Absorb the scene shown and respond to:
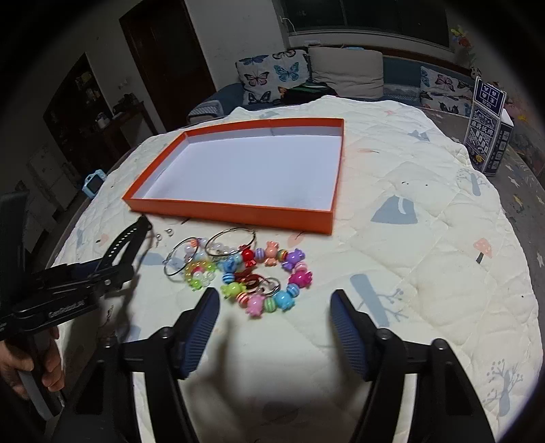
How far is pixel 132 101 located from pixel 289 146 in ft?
8.762

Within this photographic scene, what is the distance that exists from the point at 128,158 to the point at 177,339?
635 millimetres

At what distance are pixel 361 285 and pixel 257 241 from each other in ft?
0.328

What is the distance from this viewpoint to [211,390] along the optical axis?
0.115 meters

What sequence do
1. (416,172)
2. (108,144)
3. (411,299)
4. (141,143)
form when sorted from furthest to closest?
(108,144) > (141,143) > (416,172) > (411,299)

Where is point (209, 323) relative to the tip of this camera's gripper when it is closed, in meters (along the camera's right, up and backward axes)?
(-0.034, -0.008, 0.032)

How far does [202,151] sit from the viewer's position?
333 mm

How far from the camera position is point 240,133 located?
32.7 centimetres

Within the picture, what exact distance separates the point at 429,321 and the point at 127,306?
0.272m

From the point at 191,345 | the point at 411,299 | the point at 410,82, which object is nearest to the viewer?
the point at 191,345

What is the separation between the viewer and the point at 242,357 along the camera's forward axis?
128mm

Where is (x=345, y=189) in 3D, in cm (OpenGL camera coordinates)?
(7.5, 4.9, -20.8)

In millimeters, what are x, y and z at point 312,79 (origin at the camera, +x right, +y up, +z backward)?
(320, 1294, -1354)

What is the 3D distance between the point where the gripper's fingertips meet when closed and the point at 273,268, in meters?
0.044

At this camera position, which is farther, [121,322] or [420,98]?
[420,98]

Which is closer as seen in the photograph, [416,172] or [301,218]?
[301,218]

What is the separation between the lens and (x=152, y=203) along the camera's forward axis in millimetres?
232

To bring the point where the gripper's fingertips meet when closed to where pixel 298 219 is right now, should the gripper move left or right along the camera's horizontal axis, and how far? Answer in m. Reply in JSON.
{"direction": "right", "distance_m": 0.020}

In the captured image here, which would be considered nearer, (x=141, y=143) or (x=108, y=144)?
(x=141, y=143)

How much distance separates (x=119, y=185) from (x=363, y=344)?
1.668 ft

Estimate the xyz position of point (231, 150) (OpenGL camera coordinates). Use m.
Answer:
(-0.068, 0.137, -0.311)

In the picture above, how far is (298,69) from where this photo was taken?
1293 millimetres

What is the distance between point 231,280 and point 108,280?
0.127 m

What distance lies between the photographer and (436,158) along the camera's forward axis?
8.04 inches

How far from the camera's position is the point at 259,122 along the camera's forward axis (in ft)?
0.996

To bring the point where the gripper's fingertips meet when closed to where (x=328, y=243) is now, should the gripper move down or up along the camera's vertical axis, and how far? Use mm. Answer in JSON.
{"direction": "up", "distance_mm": 30}

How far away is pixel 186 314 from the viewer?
8.8 centimetres
